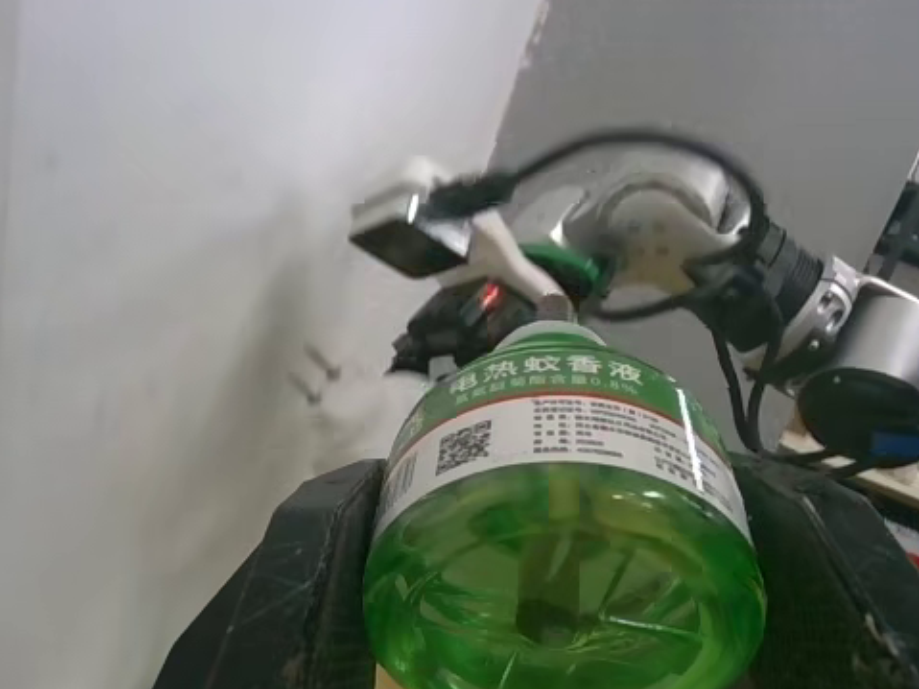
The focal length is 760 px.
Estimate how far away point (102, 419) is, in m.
0.23
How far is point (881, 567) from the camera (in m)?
0.07
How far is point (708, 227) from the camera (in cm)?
32.7
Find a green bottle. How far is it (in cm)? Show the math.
Location: (561, 576)
Opposite edges: (377, 529), (747, 529)
Apparent size = 747 − 377 = 370 px
True size ≈ 3.7 cm
Distance = focal length × true size ÷ apparent size = 760 × 3.7 ÷ 370 = 7.6 cm
